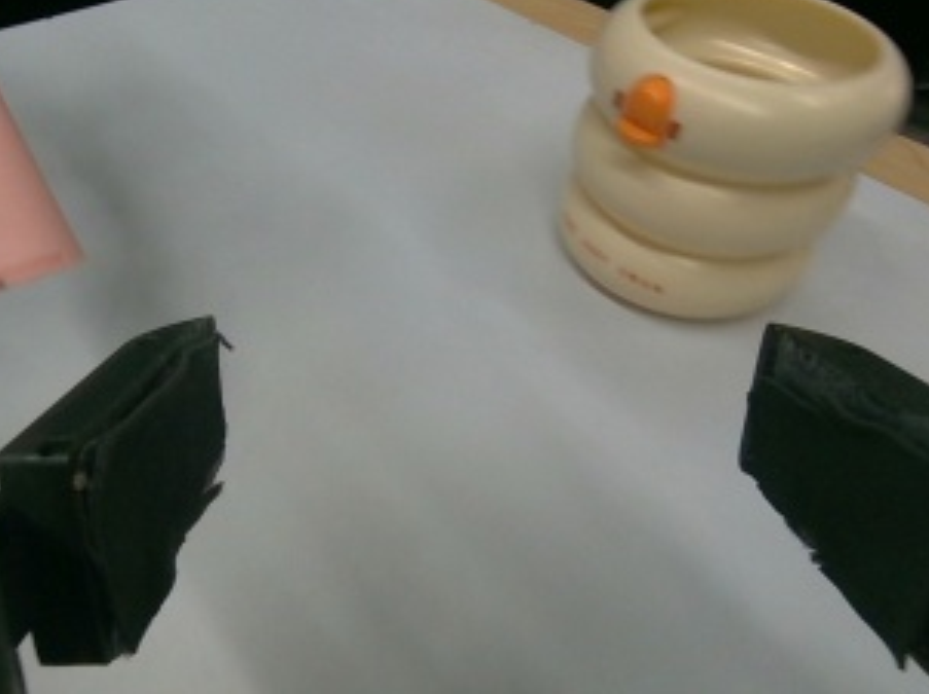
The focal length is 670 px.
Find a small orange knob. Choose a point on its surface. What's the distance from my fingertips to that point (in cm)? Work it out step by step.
Where the fingertips would meet: at (468, 362), depth ≈ 11.2 cm
Small orange knob: at (646, 128), depth ≈ 21.2 cm
Forward = object depth − fingertip depth = 21.2 − 11.2 = 10.0 cm
Right of the fingertips ≈ 6.4 cm
Down from the fingertips ≈ -6.8 cm
Straight-line distance = √(forward² + right² + down²) = √(10.0² + 6.4² + (-6.8)²) = 13.7 cm
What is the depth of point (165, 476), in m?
0.077
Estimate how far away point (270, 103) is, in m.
0.367
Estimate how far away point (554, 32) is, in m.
0.438
